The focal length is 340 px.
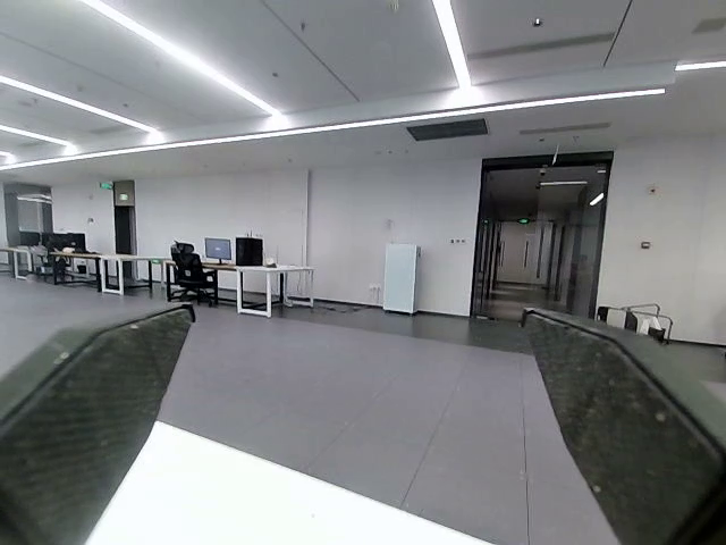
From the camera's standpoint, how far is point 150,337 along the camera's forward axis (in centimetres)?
7.9

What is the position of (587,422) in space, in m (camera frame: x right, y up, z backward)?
(0.046, -0.027, -0.071)

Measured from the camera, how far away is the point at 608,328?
70mm

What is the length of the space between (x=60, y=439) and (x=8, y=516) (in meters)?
0.012

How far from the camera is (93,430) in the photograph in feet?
0.202

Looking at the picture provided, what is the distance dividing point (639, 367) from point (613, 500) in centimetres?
2.5

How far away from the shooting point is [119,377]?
69mm

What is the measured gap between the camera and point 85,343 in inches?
2.42

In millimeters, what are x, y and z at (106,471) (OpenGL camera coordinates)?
(-49, -34, -65)

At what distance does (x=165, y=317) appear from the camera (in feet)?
0.277

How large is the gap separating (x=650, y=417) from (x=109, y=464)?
0.318ft

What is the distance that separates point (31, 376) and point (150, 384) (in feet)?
0.090

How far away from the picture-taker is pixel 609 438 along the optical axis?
0.212ft

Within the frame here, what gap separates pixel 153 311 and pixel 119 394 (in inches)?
0.80

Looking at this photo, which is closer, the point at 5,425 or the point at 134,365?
the point at 5,425

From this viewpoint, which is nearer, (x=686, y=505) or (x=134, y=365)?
(x=686, y=505)

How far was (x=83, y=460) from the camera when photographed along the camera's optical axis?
5.9cm

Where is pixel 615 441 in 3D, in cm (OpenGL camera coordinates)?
(4.6, -2.7, -6.3)

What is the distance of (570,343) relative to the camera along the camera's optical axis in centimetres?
7.6

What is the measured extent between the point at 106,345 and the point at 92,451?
0.019m
